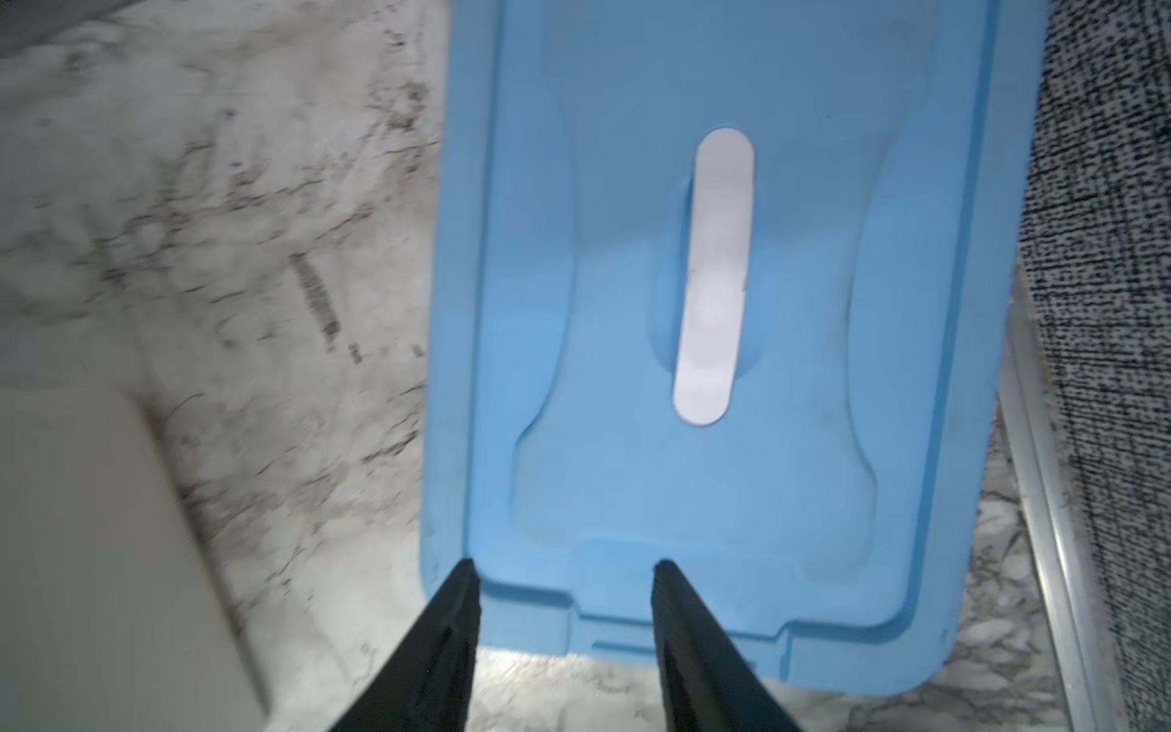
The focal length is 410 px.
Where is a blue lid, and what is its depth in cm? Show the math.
Position in the image: (632, 474)
Endpoints: (430, 310), (1002, 351)
Apparent size = √((1002 − 430)² + (351 − 310)²) = 573 px
True size ≈ 23.9 cm
Depth = focal length × true size / apparent size = 410 × 23.9 / 573 = 17.1 cm
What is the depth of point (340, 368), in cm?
19.8
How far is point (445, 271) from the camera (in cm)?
17.7
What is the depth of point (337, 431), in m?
0.20
